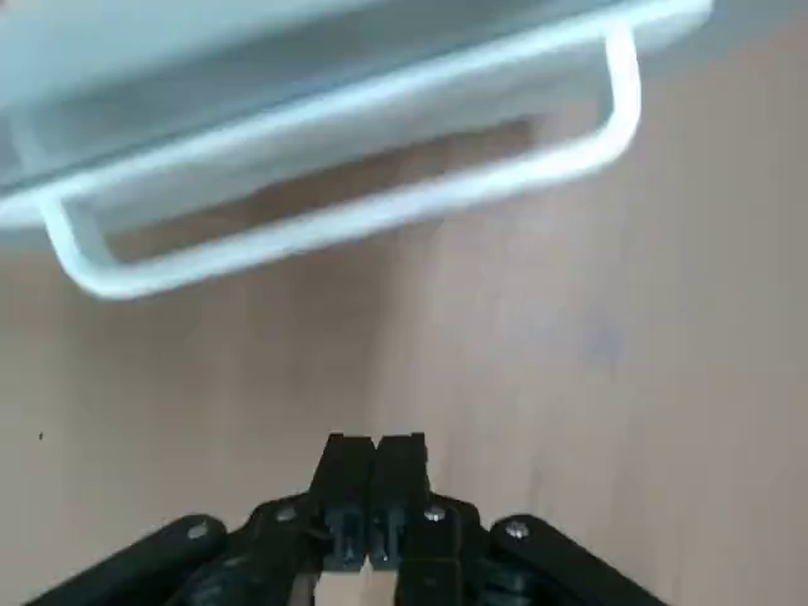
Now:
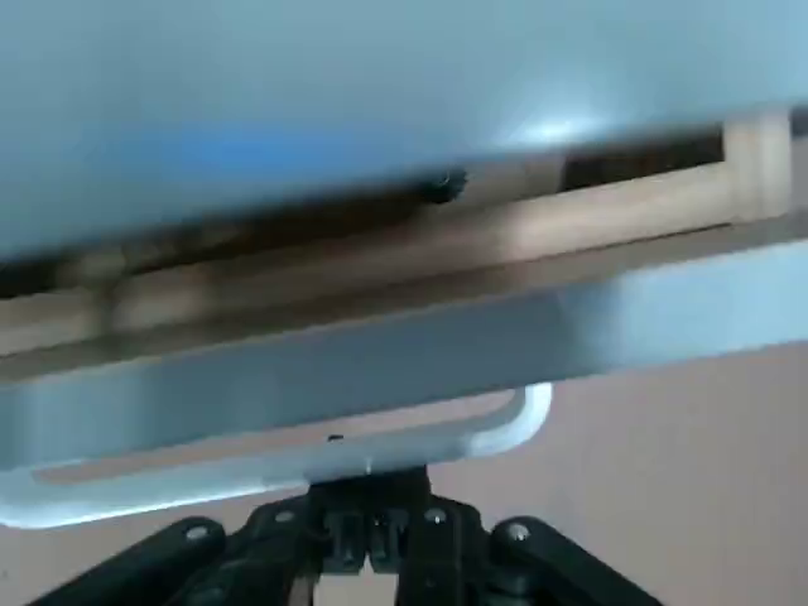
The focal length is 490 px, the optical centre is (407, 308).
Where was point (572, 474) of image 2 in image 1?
[609, 277]
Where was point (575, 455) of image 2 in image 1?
[610, 256]
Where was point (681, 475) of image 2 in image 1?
[727, 269]
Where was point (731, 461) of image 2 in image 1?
[781, 248]
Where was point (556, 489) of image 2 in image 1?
[593, 296]
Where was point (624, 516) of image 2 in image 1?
[669, 321]
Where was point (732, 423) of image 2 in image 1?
[779, 205]
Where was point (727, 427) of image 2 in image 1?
[774, 210]
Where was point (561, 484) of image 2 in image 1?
[598, 290]
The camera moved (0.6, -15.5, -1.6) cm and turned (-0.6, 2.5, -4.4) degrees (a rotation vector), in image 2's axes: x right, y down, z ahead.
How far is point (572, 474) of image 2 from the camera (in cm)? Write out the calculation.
Same point in image 1: (609, 277)
Lens distortion: small
Without the rotation = (609, 277) rotated by (0.6, -2.5, 4.4) degrees = (586, 287)
Shift in y = 287 − 474 = -187 px
Pixels from centre = 287 − 308 = -21 px
Depth = (focal length × move down − pixels from centre × move ahead) ÷ shift = (490 × (-15.5) − (-21) × (-1.6)) ÷ (-187) = (-7595 − 33.6) ÷ (-187) = -7628.6 ÷ (-187) = 40.8 cm
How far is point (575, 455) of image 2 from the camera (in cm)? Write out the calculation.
Same point in image 1: (610, 256)
Lens distortion: small
Without the rotation = (610, 256) rotated by (0.6, -2.5, 4.4) degrees = (589, 266)
Shift in y = 266 − 455 = -189 px
Pixels from centre = 266 − 308 = -42 px
Depth = (focal length × move down − pixels from centre × move ahead) ÷ shift = (490 × (-15.5) − (-42) × (-1.6)) ÷ (-189) = (-7595 − 67.2) ÷ (-189) = -7662.2 ÷ (-189) = 40.5 cm
